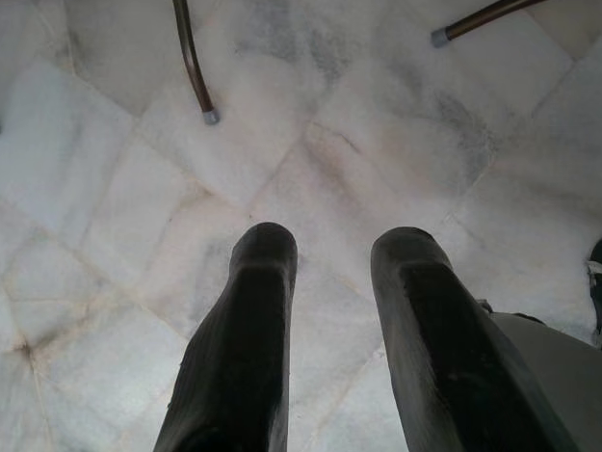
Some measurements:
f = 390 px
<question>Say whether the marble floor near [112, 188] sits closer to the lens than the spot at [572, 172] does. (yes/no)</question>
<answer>no</answer>
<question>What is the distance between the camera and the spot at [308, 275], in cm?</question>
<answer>63.9 centimetres</answer>
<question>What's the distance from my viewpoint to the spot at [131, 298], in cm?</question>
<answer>69.7 centimetres</answer>
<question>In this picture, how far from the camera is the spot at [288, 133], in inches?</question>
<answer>25.3 inches</answer>
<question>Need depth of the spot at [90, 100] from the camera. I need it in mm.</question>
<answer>717 millimetres</answer>
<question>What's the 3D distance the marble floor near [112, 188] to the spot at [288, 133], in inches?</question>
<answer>13.3 inches</answer>
